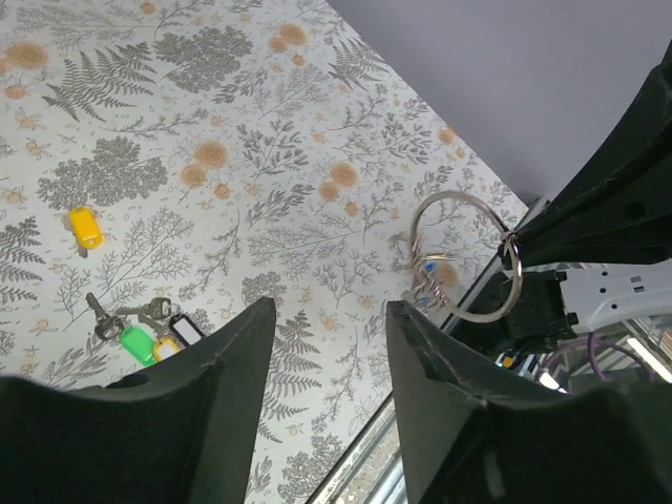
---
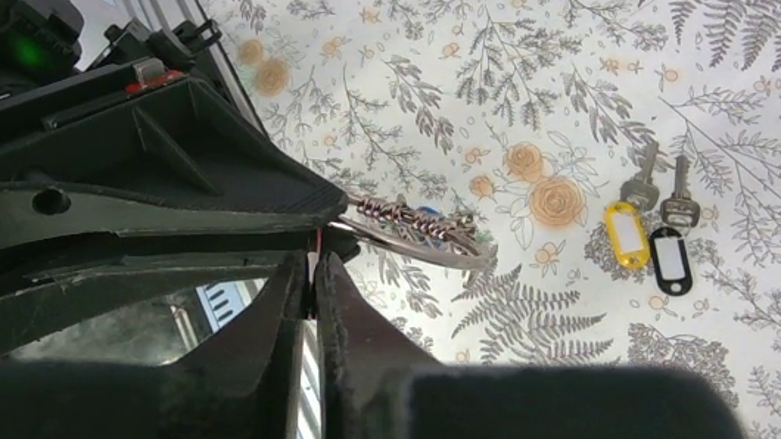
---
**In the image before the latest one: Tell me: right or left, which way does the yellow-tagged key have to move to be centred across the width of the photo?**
right

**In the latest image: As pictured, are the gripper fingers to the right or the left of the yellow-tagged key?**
left

